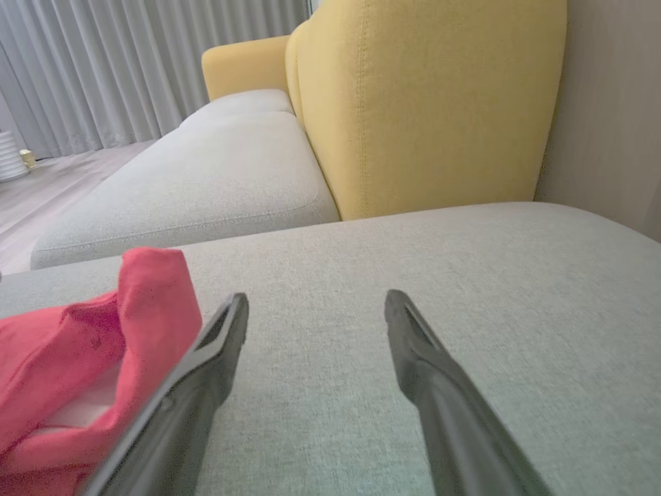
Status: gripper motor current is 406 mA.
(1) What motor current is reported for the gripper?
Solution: The reported gripper motor current is 406 mA.
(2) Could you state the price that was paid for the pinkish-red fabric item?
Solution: The price of the fabric item cannot be determined from the photo.
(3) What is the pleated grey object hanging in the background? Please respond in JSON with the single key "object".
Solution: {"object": "curtain"}
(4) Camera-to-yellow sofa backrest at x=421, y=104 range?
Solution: ~18.5 in
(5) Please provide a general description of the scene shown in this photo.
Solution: The photo shows an indoor seating area with pale grey cushions and yellow upholstery, viewed from close to the cushion surface. A piece of pinkish-red fabric lies at the left, and the two dark fingers of a gripper extend into the foreground. Grey curtains and a light floor are visible in the background.
